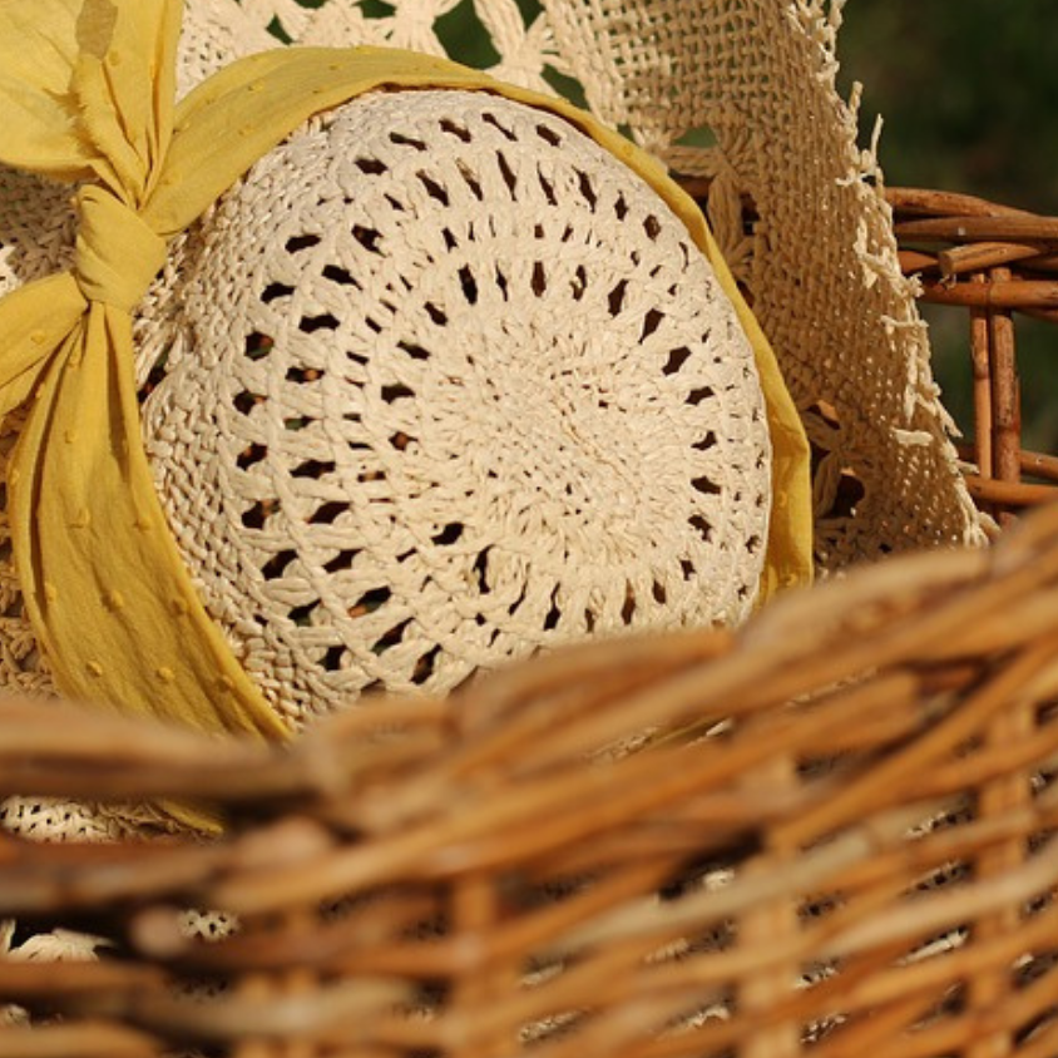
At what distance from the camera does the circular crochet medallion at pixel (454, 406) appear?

Roughly 86.8 centimeters.

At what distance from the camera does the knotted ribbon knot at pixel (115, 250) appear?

Roughly 88.1 centimeters.

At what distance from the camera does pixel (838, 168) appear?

Roughly 98.8 centimeters.

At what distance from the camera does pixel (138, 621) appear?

Roughly 85.8 centimeters.

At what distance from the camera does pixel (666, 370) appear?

Roughly 91.8 centimeters.

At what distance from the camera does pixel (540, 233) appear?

Roughly 90.3 centimeters.

